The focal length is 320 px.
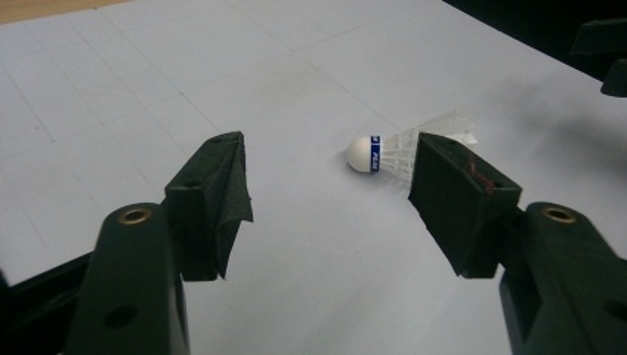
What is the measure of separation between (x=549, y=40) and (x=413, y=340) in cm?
45.2

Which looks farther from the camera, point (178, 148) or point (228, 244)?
point (178, 148)

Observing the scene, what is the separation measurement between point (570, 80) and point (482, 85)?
5.02 inches

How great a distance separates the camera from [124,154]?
0.209 metres

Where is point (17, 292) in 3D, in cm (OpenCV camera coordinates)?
(-5.7, 2.2, 6.1)

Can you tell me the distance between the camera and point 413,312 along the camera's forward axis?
0.177 m

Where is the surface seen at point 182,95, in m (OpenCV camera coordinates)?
(-0.104, -0.065, 0.252)

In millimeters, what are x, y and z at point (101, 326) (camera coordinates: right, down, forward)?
(-32, 22, 48)

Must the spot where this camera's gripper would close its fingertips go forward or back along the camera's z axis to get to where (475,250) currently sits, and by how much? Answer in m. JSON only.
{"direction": "back", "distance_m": 0.027}

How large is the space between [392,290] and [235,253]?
92mm

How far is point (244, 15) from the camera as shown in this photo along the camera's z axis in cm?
34.3

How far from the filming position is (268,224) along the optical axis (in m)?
0.196

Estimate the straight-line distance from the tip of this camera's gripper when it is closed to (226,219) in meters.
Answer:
0.039

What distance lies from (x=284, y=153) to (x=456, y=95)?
0.635 ft

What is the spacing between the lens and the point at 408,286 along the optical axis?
0.186 metres

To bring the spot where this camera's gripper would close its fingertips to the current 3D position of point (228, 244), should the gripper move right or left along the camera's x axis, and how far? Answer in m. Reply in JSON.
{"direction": "left", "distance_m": 0.028}

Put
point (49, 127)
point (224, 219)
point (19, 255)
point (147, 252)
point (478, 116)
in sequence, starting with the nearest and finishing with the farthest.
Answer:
1. point (147, 252)
2. point (224, 219)
3. point (19, 255)
4. point (49, 127)
5. point (478, 116)

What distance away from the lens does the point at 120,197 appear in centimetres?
18.9

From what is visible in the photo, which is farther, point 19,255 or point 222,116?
point 222,116

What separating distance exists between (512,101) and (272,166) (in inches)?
10.37

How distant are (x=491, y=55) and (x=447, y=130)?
9.87 inches

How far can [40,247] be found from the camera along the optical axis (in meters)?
0.164

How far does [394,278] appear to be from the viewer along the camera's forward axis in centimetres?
18.8

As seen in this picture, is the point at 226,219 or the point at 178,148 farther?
the point at 178,148

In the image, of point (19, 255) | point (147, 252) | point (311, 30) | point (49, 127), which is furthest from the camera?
point (311, 30)

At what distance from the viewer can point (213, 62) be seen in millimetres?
284

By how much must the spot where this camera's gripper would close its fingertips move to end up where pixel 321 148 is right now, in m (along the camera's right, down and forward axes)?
(0.001, -0.017, 0.134)
